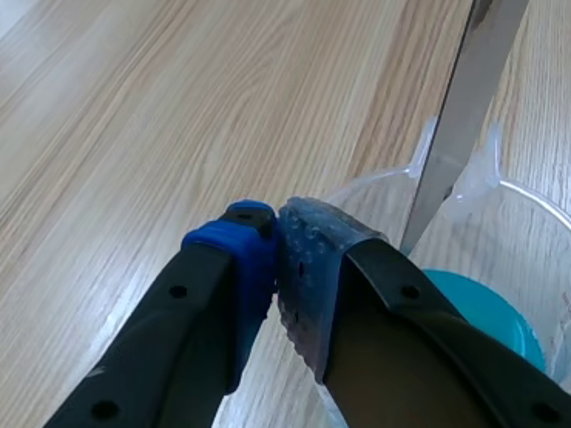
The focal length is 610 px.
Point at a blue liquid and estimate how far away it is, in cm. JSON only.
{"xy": [482, 308], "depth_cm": 22.8}
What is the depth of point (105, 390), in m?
0.070
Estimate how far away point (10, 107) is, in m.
0.441
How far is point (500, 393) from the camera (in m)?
0.068
